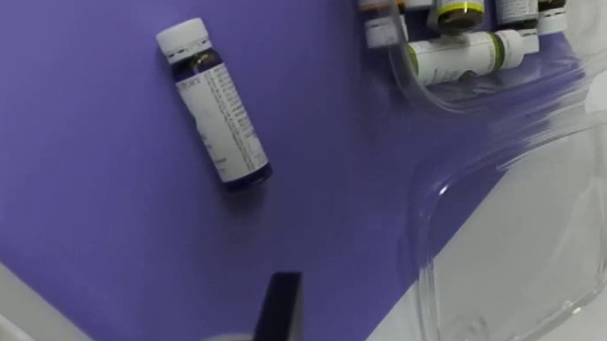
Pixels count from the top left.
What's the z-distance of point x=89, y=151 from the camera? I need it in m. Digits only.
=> 0.294
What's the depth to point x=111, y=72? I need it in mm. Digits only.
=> 298
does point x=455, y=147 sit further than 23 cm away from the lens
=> yes
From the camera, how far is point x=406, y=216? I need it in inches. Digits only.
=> 14.5
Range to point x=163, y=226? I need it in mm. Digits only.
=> 308
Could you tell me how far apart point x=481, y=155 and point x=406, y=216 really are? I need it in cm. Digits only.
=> 6.7
